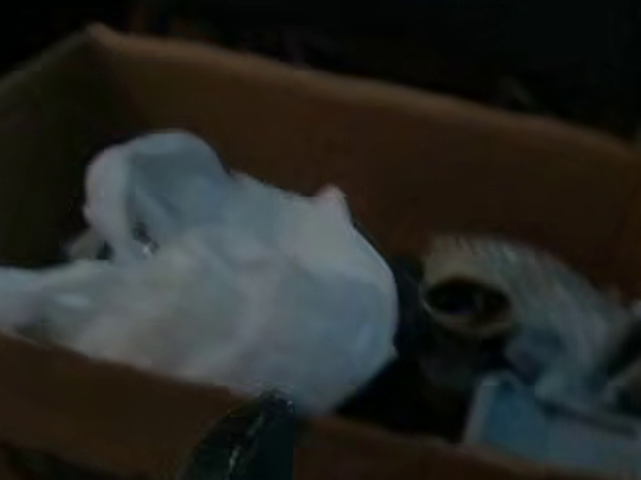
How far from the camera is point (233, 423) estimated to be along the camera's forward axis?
9.5cm

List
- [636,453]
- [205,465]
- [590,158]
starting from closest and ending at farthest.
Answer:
1. [205,465]
2. [636,453]
3. [590,158]

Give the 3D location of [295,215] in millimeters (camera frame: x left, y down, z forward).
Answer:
(14, -15, 519)

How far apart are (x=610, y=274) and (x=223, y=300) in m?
0.34

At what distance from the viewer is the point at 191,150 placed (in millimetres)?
510

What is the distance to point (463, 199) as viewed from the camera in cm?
62.6

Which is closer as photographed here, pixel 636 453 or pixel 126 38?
pixel 636 453

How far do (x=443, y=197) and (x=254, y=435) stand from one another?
55.3cm

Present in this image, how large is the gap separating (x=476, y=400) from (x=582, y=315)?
119 millimetres

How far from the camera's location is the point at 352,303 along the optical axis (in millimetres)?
426

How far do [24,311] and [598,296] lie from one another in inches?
13.11

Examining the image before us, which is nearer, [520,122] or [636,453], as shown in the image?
[636,453]

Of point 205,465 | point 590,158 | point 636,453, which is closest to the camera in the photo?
point 205,465

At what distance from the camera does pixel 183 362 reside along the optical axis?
1.300ft

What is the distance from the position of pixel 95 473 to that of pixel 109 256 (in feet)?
0.40

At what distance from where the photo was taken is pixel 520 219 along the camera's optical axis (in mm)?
621

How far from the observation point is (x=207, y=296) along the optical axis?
1.323 ft

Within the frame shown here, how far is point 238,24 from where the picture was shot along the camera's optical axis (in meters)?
0.73

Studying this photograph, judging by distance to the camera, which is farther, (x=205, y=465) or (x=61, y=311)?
(x=61, y=311)

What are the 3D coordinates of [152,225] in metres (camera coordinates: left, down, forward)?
(0.096, -0.008, 0.487)

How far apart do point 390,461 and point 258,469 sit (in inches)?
11.30

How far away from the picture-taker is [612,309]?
18.45 inches

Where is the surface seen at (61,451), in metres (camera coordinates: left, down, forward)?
(0.134, 0.112, 0.437)
